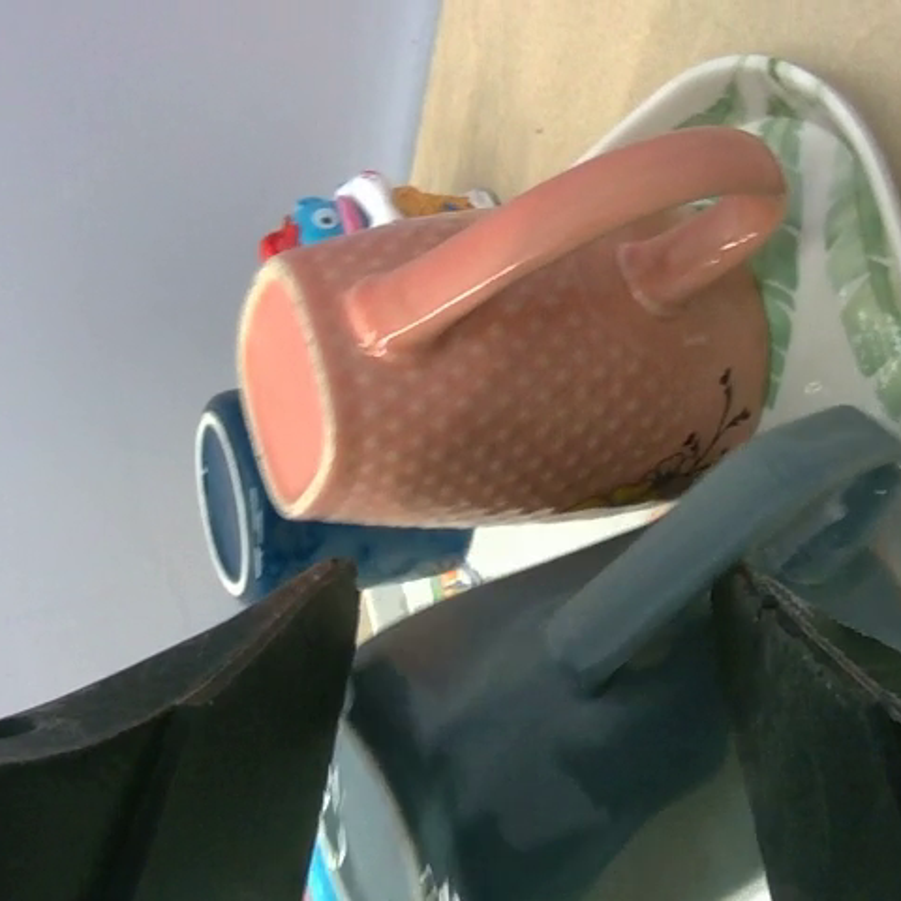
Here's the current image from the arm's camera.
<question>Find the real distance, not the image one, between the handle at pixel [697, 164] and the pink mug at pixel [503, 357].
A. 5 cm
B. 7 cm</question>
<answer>A</answer>
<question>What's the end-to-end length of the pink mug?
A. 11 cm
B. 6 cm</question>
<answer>A</answer>
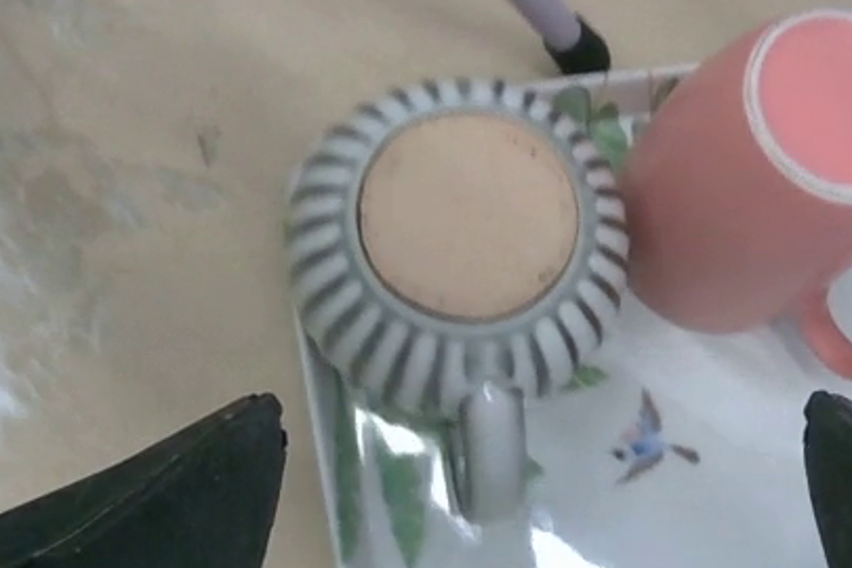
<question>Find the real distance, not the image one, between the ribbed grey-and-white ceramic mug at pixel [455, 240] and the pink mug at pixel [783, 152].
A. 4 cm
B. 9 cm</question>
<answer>B</answer>
